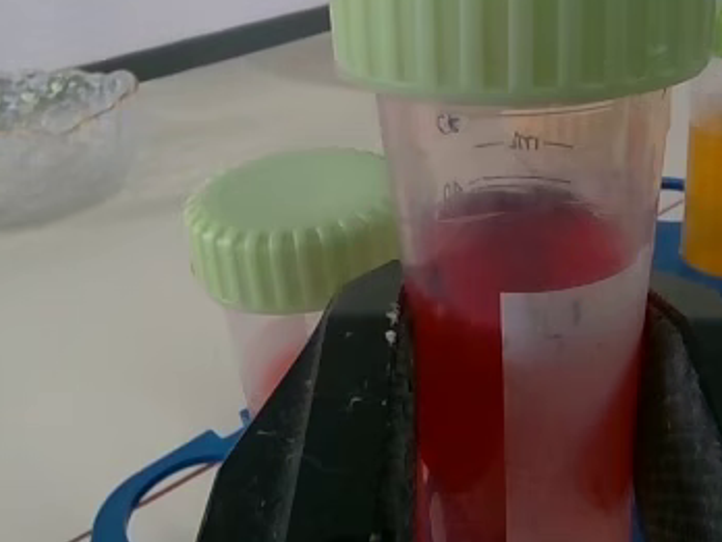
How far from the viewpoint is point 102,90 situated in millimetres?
501

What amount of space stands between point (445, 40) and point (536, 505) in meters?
0.05

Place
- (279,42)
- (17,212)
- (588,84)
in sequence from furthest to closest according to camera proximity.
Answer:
(279,42) > (17,212) > (588,84)

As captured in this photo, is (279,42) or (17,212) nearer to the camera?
(17,212)

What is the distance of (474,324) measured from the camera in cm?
7.5

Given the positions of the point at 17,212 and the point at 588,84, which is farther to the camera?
the point at 17,212

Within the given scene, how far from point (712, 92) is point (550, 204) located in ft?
0.51

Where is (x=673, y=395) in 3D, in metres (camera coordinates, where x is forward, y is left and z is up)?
(0.073, -0.029, -0.011)

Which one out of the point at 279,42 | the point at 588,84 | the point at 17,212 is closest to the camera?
the point at 588,84

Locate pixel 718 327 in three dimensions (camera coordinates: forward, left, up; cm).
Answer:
(7.3, -3.3, -0.5)

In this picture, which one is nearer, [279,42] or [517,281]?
[517,281]

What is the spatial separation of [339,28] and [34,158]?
1.285ft

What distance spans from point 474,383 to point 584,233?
1.8 cm

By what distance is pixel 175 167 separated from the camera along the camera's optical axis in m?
0.47

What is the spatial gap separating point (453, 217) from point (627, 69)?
20 millimetres

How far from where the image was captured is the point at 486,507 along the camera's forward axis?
0.08m

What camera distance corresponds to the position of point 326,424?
6.6cm

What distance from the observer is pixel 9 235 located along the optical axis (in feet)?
1.38

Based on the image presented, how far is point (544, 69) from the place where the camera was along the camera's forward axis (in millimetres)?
60

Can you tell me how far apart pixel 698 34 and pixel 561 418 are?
37 mm

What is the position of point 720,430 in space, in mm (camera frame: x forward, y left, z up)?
(62, -28, -13)

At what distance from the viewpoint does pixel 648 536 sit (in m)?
0.08

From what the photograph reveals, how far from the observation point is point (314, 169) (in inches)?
5.16
